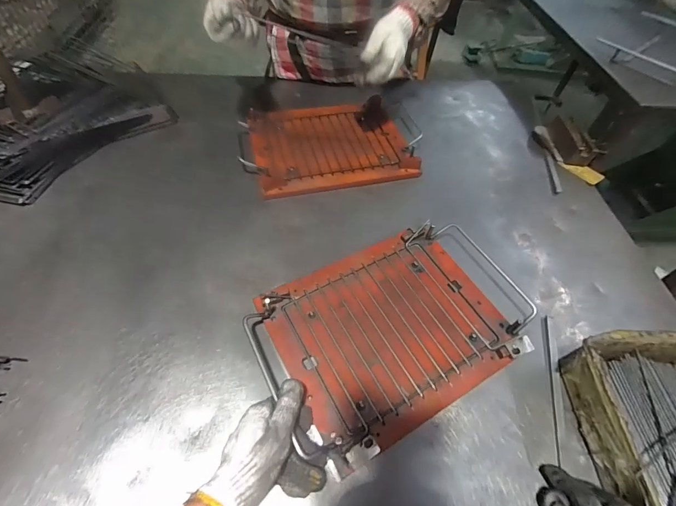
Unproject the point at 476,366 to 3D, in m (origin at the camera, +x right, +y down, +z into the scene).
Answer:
(0.180, 0.148, 0.491)

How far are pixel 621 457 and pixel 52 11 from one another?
288.1cm

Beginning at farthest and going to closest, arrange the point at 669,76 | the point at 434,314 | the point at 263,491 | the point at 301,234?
the point at 669,76 → the point at 301,234 → the point at 434,314 → the point at 263,491

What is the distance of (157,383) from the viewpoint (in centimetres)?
45.3

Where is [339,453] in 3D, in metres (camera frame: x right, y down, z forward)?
(0.001, 0.221, 0.412)

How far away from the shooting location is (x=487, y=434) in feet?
1.504

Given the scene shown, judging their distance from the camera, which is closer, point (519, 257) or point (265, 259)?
point (265, 259)

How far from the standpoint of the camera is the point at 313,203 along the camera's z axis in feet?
2.056

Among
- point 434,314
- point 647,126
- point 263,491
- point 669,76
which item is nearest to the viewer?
point 263,491

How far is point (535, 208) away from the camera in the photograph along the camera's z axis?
2.283 feet

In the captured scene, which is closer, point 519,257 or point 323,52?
point 519,257

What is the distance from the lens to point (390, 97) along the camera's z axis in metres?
0.833

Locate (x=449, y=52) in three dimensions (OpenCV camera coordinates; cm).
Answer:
(74.0, -134.2, 238.0)

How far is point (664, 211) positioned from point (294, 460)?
1909 millimetres

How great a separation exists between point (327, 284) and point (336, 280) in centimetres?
1.6

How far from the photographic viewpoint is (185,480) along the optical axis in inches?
15.96

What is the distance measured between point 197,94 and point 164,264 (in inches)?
19.21

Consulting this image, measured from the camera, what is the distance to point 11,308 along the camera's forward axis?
0.486m

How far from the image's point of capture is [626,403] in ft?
1.454

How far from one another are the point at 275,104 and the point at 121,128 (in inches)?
12.73

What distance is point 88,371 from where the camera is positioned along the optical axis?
44.9 centimetres

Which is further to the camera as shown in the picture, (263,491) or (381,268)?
(381,268)

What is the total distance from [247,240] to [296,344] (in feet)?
0.605
